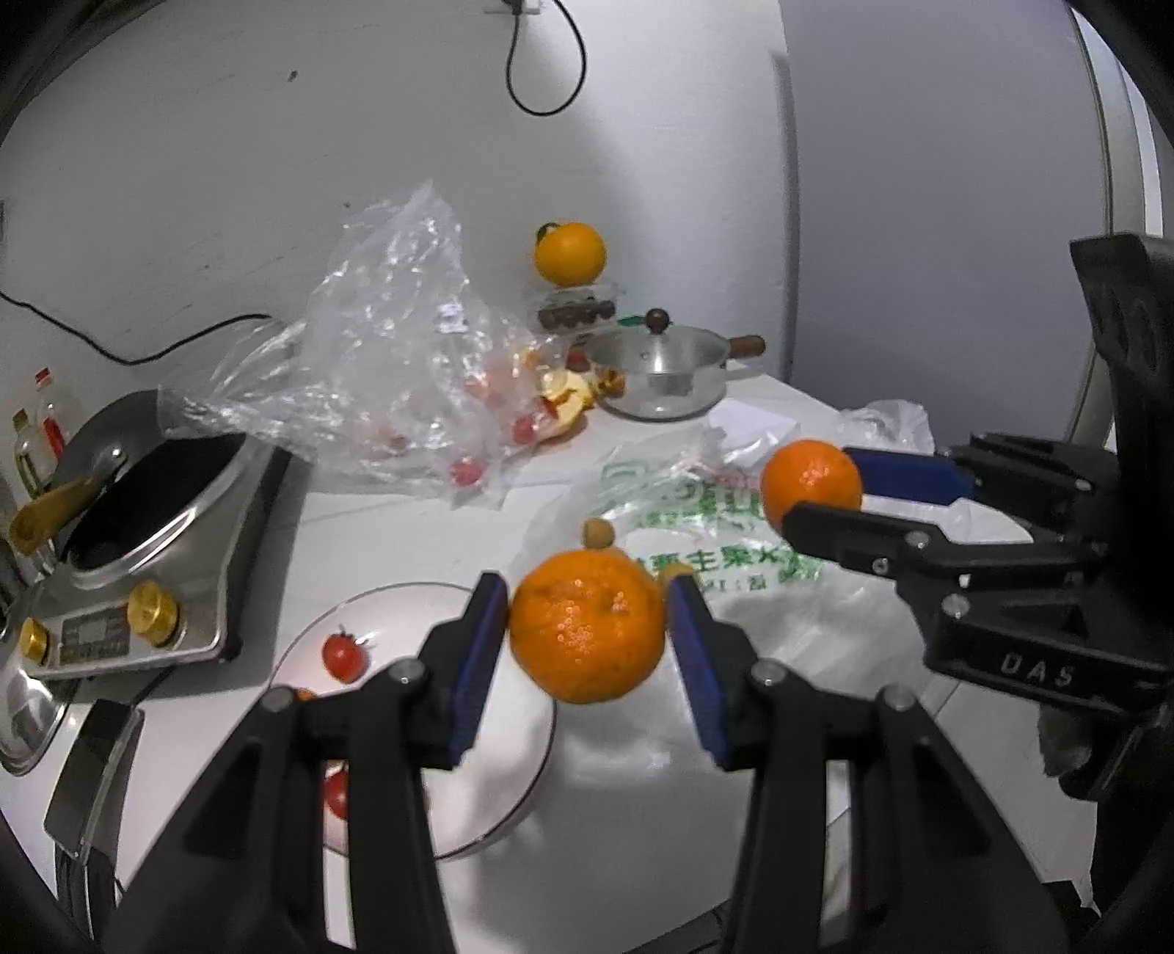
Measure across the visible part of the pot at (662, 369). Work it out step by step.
Physical size ≈ 16.8 cm
Edge pixels: (582, 346), (725, 385)
Apparent size = √((725 − 582)² + (385 − 346)²) = 148 px
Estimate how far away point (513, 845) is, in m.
0.159
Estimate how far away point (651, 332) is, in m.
0.482
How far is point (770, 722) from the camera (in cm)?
6.6
